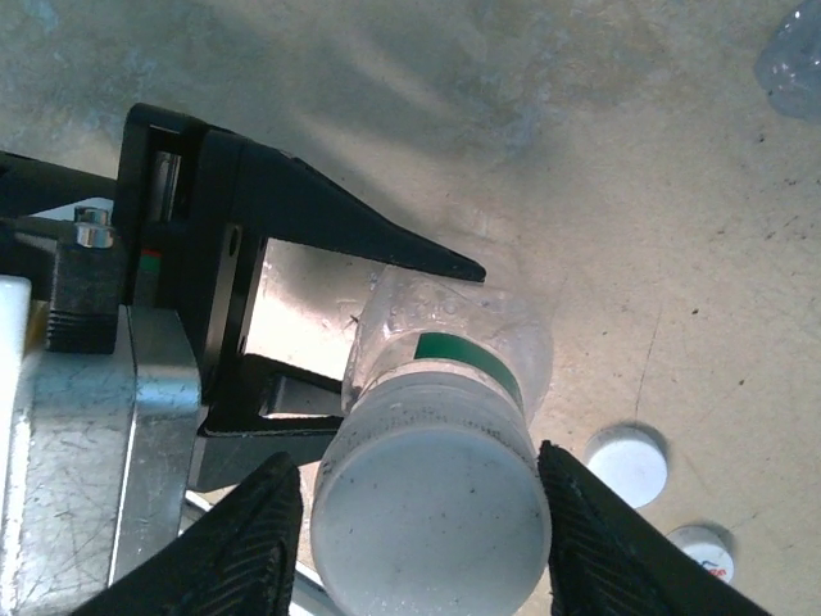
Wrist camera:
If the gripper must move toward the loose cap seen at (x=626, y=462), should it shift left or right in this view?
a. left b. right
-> b
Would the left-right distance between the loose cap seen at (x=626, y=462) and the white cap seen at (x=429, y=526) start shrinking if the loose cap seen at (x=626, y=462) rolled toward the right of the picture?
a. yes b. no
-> b
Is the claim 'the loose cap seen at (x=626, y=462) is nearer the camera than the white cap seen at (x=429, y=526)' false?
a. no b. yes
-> b
